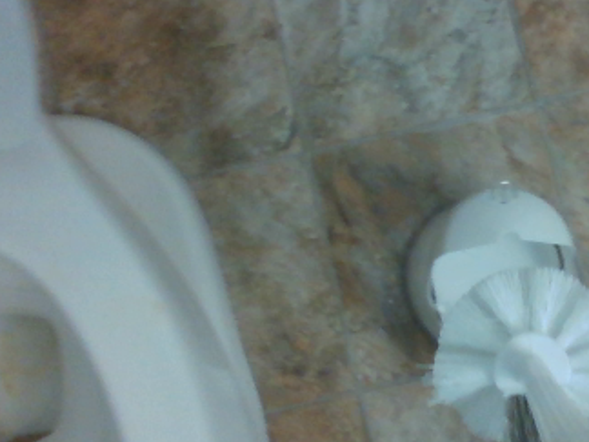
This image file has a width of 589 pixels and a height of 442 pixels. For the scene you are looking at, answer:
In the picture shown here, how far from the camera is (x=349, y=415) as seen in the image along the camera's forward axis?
888 mm

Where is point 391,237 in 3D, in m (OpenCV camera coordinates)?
(0.080, 0.014, 0.905)

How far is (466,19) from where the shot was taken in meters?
0.924

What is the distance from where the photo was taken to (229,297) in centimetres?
91.6

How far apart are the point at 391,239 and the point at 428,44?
170 mm

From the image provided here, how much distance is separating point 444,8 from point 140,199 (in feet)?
0.986

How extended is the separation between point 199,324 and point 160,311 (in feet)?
0.095

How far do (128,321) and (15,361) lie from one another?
1.037 feet

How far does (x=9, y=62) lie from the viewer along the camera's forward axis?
43.1cm

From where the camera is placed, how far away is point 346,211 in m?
0.914

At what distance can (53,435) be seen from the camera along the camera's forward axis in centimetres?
75.3

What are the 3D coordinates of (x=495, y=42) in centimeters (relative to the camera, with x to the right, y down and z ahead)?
(17.0, -15.1, 91.8)

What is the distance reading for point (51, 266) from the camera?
543mm

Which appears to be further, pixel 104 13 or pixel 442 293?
pixel 104 13

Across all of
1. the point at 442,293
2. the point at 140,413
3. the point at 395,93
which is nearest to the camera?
the point at 140,413

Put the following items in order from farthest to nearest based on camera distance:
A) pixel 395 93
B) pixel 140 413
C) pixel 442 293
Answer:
pixel 395 93 > pixel 442 293 > pixel 140 413

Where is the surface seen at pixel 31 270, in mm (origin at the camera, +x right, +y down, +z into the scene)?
(-123, 23, 542)

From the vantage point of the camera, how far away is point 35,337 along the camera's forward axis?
32.40 inches

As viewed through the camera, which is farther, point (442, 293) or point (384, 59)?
point (384, 59)

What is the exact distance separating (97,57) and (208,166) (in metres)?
0.135

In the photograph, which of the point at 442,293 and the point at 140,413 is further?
the point at 442,293

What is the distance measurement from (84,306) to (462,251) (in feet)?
0.901

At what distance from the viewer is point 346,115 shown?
92.5cm
